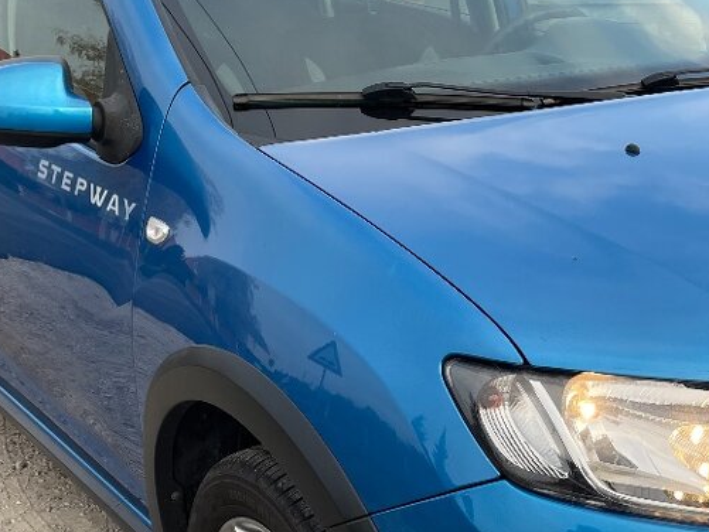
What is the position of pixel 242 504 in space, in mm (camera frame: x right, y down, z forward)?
(-183, 396, 2127)

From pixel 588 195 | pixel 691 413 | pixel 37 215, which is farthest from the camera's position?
pixel 37 215

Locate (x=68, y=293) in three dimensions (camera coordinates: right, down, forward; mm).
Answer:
(-592, 62, 2782)

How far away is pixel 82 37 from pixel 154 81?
417 mm

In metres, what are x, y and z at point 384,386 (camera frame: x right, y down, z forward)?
(0.04, 0.17, 1.80)

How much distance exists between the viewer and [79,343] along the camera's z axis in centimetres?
279

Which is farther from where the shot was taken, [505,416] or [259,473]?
[259,473]

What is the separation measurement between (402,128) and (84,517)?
1861 millimetres

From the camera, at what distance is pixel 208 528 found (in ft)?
7.45

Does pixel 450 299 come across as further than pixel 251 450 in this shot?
No

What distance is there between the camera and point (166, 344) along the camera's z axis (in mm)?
2345

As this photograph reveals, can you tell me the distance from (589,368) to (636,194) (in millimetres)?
492

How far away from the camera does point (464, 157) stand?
223 cm

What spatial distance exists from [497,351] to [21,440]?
289 centimetres

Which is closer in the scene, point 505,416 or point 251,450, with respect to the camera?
point 505,416

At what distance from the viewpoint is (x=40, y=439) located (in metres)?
3.22

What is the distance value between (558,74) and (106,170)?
37.4 inches

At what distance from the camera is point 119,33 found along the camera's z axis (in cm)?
260

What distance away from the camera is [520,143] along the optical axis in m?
2.30

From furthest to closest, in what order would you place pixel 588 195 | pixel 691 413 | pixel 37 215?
pixel 37 215 → pixel 588 195 → pixel 691 413

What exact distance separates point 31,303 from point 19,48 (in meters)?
0.62

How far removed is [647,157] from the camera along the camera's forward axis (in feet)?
7.35

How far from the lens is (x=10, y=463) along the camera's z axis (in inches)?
163
